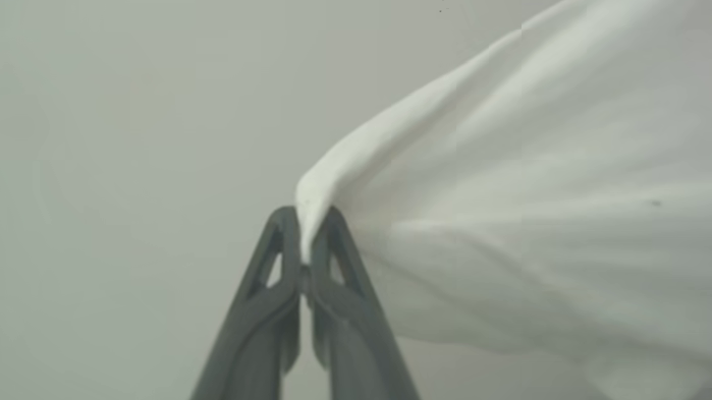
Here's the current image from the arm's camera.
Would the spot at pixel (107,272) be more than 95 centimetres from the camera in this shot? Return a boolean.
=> False
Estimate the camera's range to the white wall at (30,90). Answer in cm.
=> 56.4 centimetres.
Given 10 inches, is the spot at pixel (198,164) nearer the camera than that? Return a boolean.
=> False
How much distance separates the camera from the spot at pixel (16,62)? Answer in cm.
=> 55.7 centimetres.
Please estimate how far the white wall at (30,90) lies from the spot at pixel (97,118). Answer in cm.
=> 8.9 centimetres.
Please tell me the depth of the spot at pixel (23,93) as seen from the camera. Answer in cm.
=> 56.4 centimetres.
